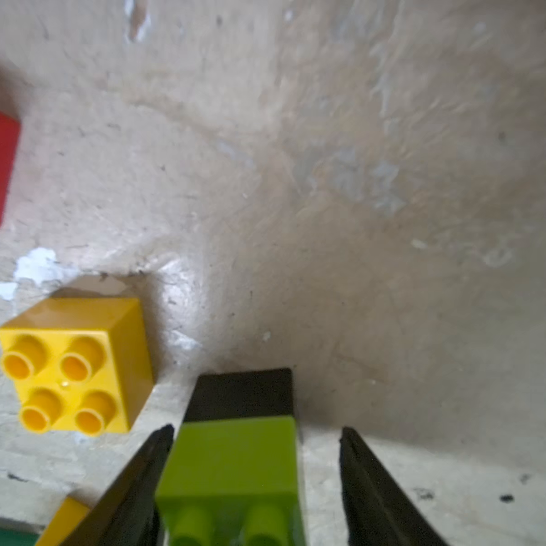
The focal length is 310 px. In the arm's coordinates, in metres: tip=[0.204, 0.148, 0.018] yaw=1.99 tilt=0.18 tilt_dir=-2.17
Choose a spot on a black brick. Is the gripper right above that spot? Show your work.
Black brick: at (242, 394)
Spot straight below the gripper: (255, 417)
Gap right in the picture ≈ -0.003 m
Gap up in the picture ≈ 0.016 m
Picture right, in the arm's axes = (cos(yaw), sin(yaw)) = (cos(1.99), sin(1.99)) = (-0.407, 0.913)
Picture up, in the arm's axes = (-sin(yaw), cos(yaw)) = (-0.913, -0.407)
Move = gap right × picture right + gap up × picture up = -0.003 × (-0.407, 0.913) + 0.016 × (-0.913, -0.407) = (-0.013, -0.009) m
Target = tip + move = (0.204, 0.148) + (-0.013, -0.009) = (0.191, 0.139) m
Distance to move = √((-0.013)² + (-0.009)²) = 0.016 m
Lined up (within 0.02 m)? 0.016 < 0.02, so yes
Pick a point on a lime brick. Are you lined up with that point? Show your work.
Lime brick: at (231, 465)
Spot straight below the gripper: (255, 417)
Gap right in the picture ≈ -0.003 m
Gap up in the picture ≈ 0.016 m, after correcting for the viewing angle (in raw pixels, the point is below the landing spot)
Picture right, in the arm's axes = (cos(yaw), sin(yaw)) = (cos(1.99), sin(1.99)) = (-0.407, 0.913)
Picture up, in the arm's axes = (-sin(yaw), cos(yaw)) = (-0.913, -0.407)
Move = gap right × picture right + gap up × picture up = -0.003 × (-0.407, 0.913) + 0.016 × (-0.913, -0.407) = (-0.013, -0.009) m
Target = tip + move = (0.204, 0.148) + (-0.013, -0.009) = (0.191, 0.139) m
Distance to move = √((-0.013)² + (-0.009)²) = 0.016 m
Lined up (within 0.02 m)? 0.016 < 0.02, so yes
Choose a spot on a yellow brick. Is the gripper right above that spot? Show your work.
Yellow brick: at (74, 367)
Spot straight below the gripper: (255, 417)
Gap right in the picture ≈ -0.046 m
Gap up in the picture ≈ 0.030 m
Picture right, in the arm's axes = (cos(yaw), sin(yaw)) = (cos(1.99), sin(1.99)) = (-0.407, 0.913)
Picture up, in the arm's axes = (-sin(yaw), cos(yaw)) = (-0.913, -0.407)
Move = gap right × picture right + gap up × picture up = -0.046 × (-0.407, 0.913) + 0.030 × (-0.913, -0.407) = (-0.009, -0.054) m
Target = tip + move = (0.204, 0.148) + (-0.009, -0.054) = (0.195, 0.094) m
Distance to move = √((-0.009)² + (-0.054)²) = 0.055 m
Lined up (within 0.02 m)? 0.055 ≥ 0.02, so no
